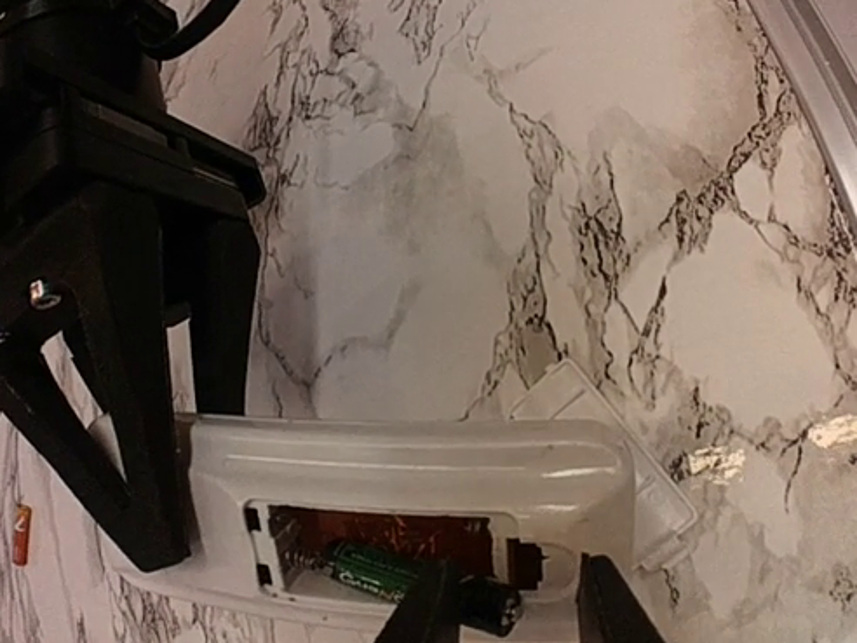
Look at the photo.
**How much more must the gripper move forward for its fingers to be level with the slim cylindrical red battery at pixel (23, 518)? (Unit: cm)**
About 12.0 cm.

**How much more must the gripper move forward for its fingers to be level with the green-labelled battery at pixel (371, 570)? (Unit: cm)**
About 0.9 cm.

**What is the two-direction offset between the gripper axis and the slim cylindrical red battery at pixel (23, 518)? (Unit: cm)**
Go 32.5 cm to the left and 17.0 cm down.

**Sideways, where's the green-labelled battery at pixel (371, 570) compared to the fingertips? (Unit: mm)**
Estimate: 29 mm to the left.

